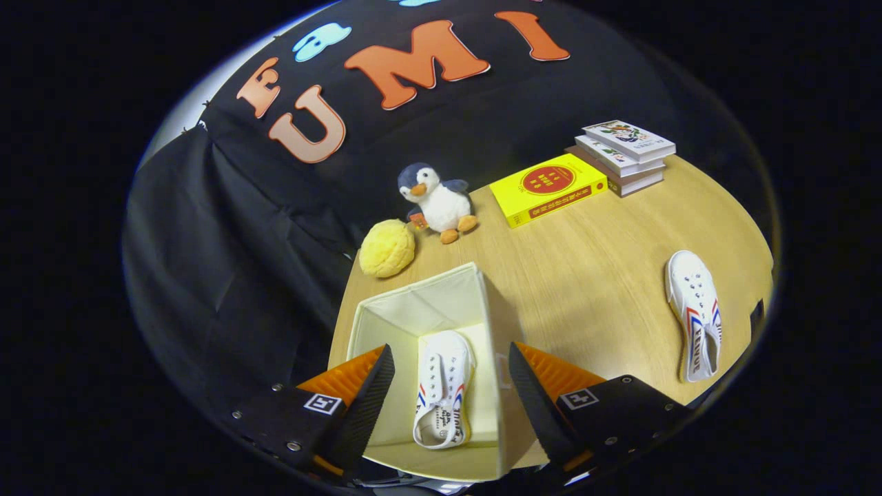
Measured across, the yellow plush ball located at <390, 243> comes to 13.6 centimetres.
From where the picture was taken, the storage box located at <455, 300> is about 30.0 centimetres away.
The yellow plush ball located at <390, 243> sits 53.4 centimetres from the camera.
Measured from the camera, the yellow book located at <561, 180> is 45.8 centimetres away.
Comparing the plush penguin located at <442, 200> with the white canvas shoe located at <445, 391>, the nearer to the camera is the white canvas shoe.
